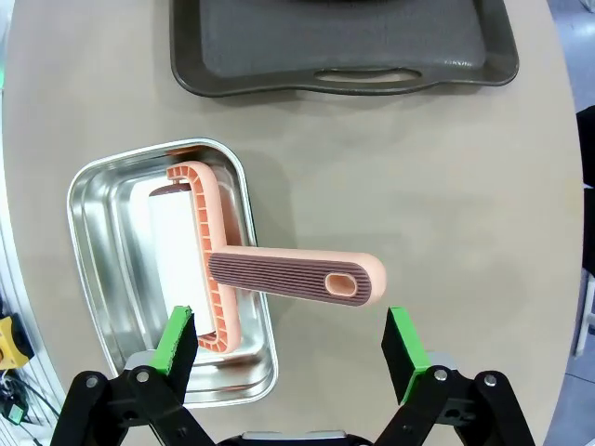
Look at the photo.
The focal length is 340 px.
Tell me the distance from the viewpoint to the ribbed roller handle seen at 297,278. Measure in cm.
16.2
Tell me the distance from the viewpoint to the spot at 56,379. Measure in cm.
41.7
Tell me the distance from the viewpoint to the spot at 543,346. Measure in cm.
29.7
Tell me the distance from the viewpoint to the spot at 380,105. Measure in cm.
25.2
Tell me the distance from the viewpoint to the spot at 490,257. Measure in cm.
27.6
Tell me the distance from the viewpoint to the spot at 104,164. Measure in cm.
19.4
